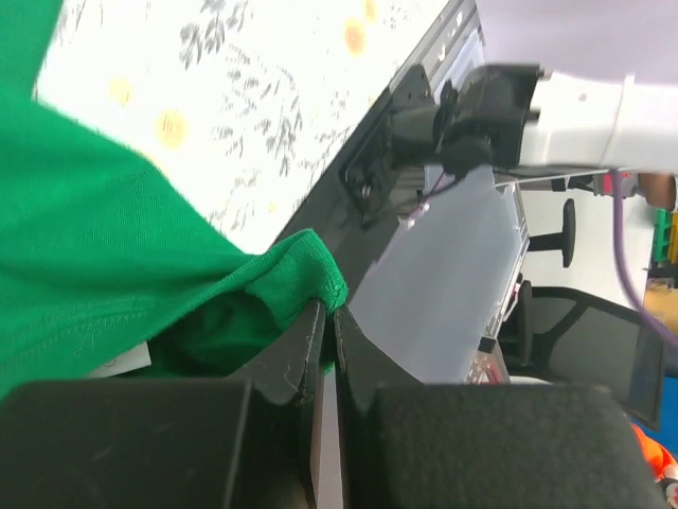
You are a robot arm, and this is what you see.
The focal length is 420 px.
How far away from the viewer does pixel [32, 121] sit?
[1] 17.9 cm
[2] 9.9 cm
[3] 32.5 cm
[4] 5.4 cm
[1] 17.9 cm
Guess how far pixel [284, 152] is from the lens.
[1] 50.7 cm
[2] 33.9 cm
[2] 33.9 cm
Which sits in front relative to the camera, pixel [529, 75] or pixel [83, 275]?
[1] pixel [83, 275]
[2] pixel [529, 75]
[1] pixel [83, 275]
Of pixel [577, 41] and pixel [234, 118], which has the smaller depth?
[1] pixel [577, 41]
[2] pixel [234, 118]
[2] pixel [234, 118]
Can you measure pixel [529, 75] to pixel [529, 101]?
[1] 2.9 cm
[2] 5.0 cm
[1] 2.9 cm
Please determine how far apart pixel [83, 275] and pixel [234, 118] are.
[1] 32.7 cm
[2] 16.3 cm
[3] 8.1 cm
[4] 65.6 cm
[2] 16.3 cm
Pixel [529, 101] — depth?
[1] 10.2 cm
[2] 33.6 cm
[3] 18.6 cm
[2] 33.6 cm
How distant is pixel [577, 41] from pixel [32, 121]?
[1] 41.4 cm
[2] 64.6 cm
[2] 64.6 cm
